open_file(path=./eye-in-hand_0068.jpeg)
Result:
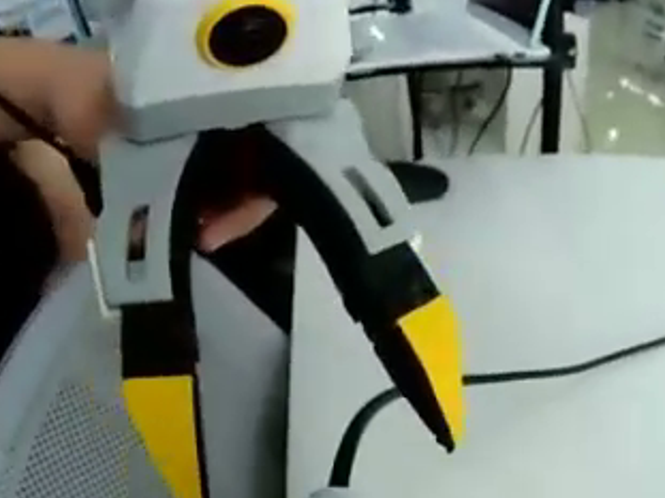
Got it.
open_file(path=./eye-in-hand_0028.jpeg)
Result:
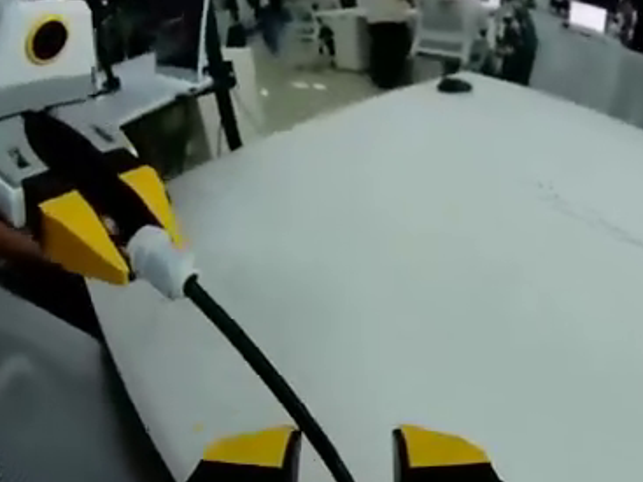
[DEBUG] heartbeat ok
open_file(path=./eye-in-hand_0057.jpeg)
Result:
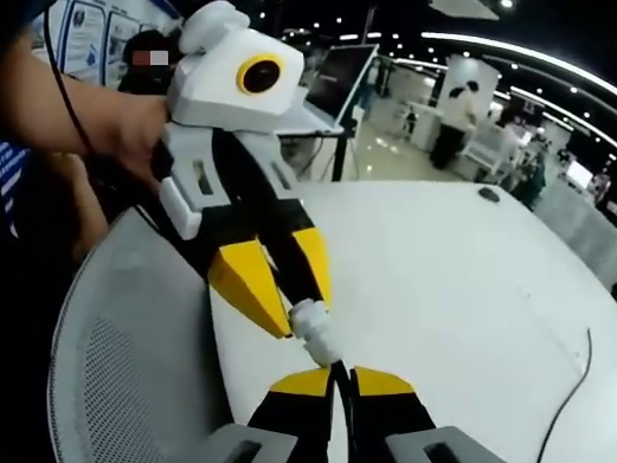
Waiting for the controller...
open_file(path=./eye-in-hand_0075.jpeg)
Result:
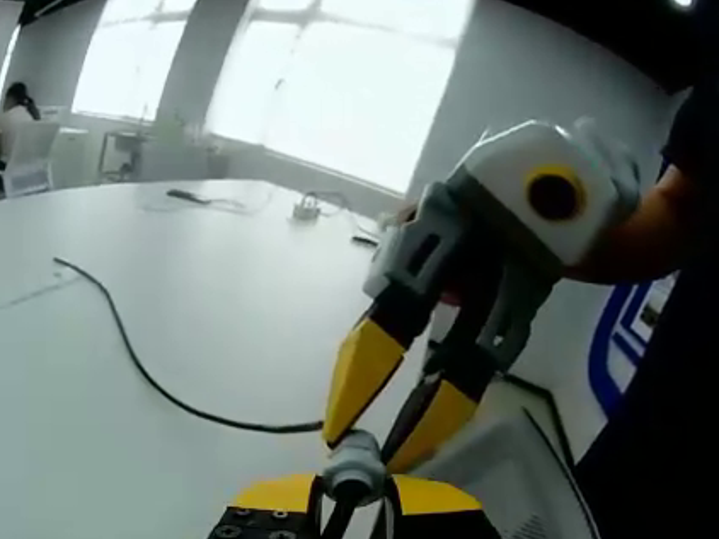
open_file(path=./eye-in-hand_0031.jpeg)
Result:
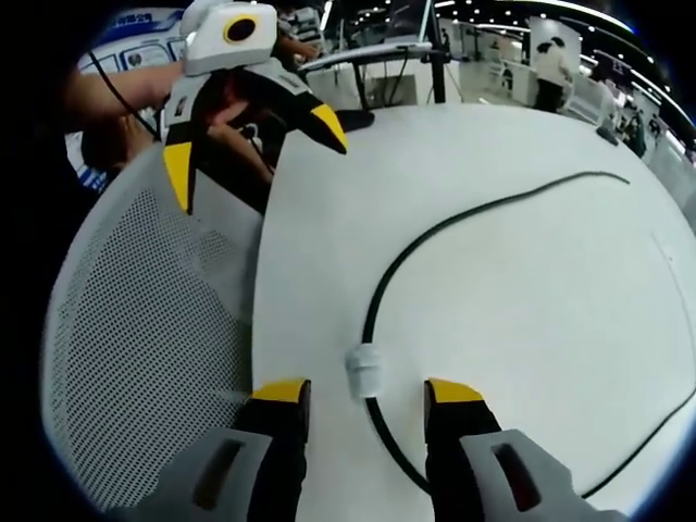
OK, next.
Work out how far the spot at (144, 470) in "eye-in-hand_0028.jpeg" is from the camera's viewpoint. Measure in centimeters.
Approximately 24.5 centimeters
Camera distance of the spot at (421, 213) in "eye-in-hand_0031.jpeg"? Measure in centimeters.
Approximately 20.7 centimeters
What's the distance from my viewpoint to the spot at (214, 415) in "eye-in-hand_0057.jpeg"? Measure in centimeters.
Approximately 21.6 centimeters
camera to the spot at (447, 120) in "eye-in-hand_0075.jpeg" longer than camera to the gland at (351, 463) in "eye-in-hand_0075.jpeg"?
Yep
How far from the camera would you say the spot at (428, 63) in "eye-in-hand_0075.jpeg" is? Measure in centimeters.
Approximately 225.0 centimeters
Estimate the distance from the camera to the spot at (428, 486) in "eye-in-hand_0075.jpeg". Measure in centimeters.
Approximately 9.3 centimeters
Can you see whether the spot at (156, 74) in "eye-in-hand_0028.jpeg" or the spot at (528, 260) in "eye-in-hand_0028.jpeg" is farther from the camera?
The spot at (156, 74) in "eye-in-hand_0028.jpeg"
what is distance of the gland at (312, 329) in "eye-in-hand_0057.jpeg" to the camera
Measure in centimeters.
Approximately 10.7 centimeters
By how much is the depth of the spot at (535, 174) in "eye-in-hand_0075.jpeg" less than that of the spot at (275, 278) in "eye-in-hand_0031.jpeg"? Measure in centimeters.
5.1 centimeters
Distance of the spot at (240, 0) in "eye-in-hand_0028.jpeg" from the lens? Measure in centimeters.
Approximately 460.8 centimeters
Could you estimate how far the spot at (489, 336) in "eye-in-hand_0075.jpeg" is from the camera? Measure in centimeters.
Approximately 16.1 centimeters
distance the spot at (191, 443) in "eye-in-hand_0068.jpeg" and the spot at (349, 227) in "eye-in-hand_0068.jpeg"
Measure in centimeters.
Approximately 8.4 centimeters
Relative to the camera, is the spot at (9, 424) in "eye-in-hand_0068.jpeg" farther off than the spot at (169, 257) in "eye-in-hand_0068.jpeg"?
Yep
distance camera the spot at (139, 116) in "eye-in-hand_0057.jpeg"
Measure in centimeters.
Approximately 12.4 centimeters
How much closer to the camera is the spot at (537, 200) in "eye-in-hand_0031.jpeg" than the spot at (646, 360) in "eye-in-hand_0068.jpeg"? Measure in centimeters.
10.8 centimeters
